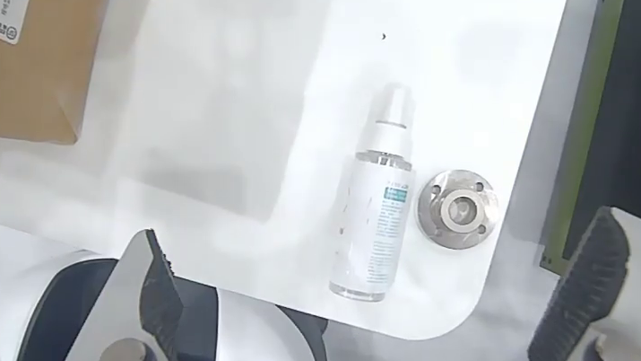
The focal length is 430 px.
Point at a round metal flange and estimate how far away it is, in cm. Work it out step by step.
Pixel: (459, 207)
Edges: (417, 213), (498, 205)
Span in the image = √((498 - 417)² + (213 - 205)²) = 81 px
Actual span ≈ 5.8 cm
Distance from the camera = focal length × actual span / span in the image = 430 × 5.8 / 81 = 30.8 cm
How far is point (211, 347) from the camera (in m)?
0.666
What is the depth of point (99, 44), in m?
0.309
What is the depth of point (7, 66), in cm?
23.9
